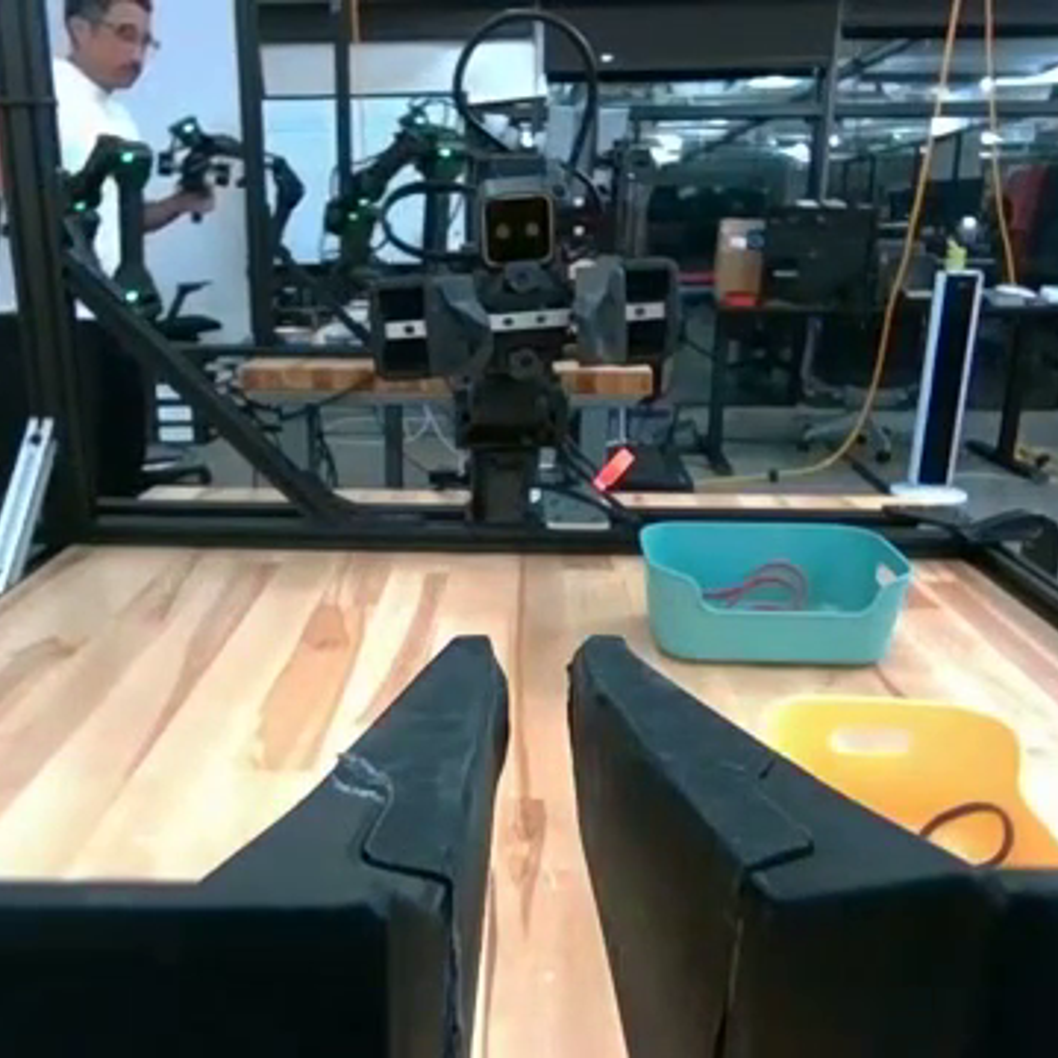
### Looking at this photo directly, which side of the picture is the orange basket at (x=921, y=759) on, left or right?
Right

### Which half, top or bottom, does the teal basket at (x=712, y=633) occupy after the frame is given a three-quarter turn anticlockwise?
Bottom

